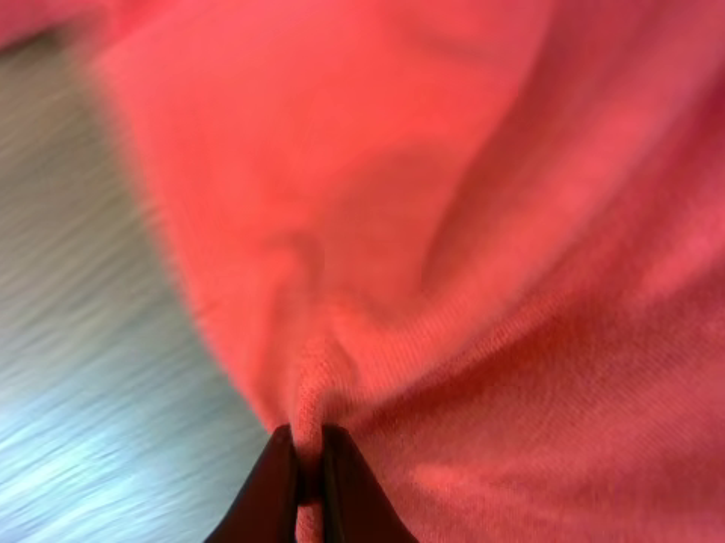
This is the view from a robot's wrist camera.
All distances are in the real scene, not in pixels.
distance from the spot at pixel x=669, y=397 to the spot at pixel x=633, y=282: 2.2 centimetres.
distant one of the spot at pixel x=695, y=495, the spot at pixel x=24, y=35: The spot at pixel x=24, y=35.
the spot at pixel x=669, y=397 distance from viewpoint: 9.6 centimetres.
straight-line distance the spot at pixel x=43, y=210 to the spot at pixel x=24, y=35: 4.6 centimetres.
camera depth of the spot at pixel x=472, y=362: 9.7 centimetres.
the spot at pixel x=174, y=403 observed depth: 10.6 centimetres.
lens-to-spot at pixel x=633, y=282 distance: 9.8 centimetres.
